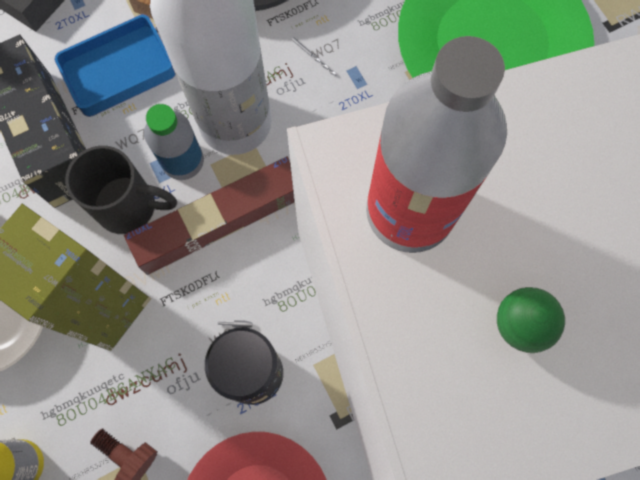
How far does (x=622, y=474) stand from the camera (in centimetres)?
69.2

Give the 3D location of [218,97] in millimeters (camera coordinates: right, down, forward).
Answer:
(-99, -139, 653)

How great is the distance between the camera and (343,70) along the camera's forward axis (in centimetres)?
81.9

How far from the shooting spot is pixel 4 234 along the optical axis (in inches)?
21.24

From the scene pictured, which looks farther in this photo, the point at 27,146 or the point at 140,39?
the point at 140,39

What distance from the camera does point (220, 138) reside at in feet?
2.450

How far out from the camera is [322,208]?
1.568ft

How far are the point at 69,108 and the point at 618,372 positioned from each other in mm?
664

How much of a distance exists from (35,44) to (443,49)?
0.693 meters

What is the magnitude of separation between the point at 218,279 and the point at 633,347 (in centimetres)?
44.1

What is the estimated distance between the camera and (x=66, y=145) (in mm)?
698

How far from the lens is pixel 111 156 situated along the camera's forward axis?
0.715 meters

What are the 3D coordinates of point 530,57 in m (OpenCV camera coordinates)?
(0.258, -0.223, 0.819)

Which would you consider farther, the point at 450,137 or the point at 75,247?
the point at 75,247

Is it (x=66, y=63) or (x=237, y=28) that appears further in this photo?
(x=66, y=63)

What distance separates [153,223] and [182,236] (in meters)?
0.035

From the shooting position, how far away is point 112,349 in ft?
2.382
